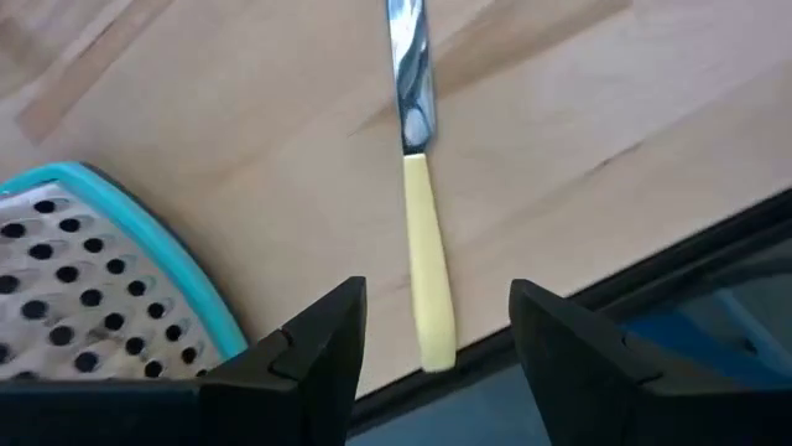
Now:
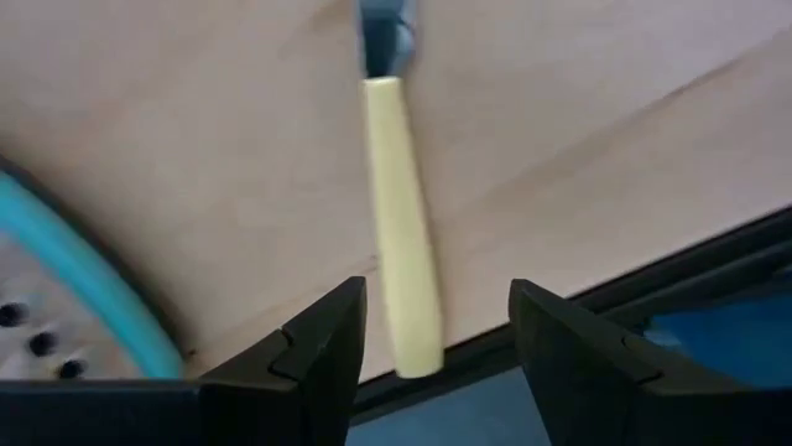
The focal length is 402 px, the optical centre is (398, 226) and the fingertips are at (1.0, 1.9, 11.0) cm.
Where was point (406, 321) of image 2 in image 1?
[429, 327]
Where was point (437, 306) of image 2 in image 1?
[451, 313]
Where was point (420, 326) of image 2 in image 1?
[438, 330]
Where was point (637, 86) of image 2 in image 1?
[581, 157]
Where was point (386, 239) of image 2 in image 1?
[415, 261]
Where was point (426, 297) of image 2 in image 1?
[443, 306]
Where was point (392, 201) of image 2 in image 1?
[421, 234]
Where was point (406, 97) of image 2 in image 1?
[430, 166]
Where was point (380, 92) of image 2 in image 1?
[412, 163]
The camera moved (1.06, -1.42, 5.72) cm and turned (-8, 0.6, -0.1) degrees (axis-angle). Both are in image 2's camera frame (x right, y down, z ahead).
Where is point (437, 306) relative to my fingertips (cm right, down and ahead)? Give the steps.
Same point in image 1: (451, 313)
Lens distortion: small
With the camera's turn undone = (451, 313) rotated by (8, -0.6, 0.1) degrees = (446, 256)
Parallax in y = 256 - 306 = -50 px
Pixels from centre = 256 - 226 = 30 px
Depth = (focal length * move down - pixels from centre * move ahead) / parallax = (402 * (-1.42) - 30 * 5.72) / (-50) = (-570.84 - 171.6) / (-50) = -742.44 / (-50) = 14.8 cm
Right of the camera = (x - centre x) * depth / focal length = (437 - 398) * 14.8 / 402 = 1.4 cm
Down from the camera = (y - centre y) * depth / focal length = (306 - 226) * 14.8 / 402 = 2.9 cm
Offset = (right, down, depth) - fingertips = (1.4, 2.9, 14.8) - (1.0, 1.9, 11.0) = (0.4, 1.0, 3.8) cm
If I closed now, would that point be between the fingertips? no
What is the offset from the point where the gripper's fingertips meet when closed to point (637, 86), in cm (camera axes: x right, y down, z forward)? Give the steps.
Same point in image 1: (581, 157)
Lens distortion: small
With the camera's turn undone = (581, 157) rotated by (8, -0.6, 0.1) degrees = (582, 98)
Parallax in x = 582 - 637 = -55 px
Pixels from centre = 582 - 398 = 184 px
Depth = (focal length * move right - pixels from centre * move ahead) / parallax = (402 * 1.06 - 184 * 5.72) / (-55) = (426.12 - 1052.48) / (-55) = -626.36 / (-55) = 11.4 cm
Right of the camera = (x - centre x) * depth / focal length = (637 - 398) * 11.4 / 402 = 6.8 cm
Down from the camera = (y - centre y) * depth / focal length = (86 - 226) * 11.4 / 402 = -4.0 cm
Offset = (right, down, depth) - fingertips = (6.8, -4.0, 11.4) - (1.0, 1.9, 11.0) = (5.8, -5.9, 0.4) cm
If I closed now, would that point be between the fingertips? no
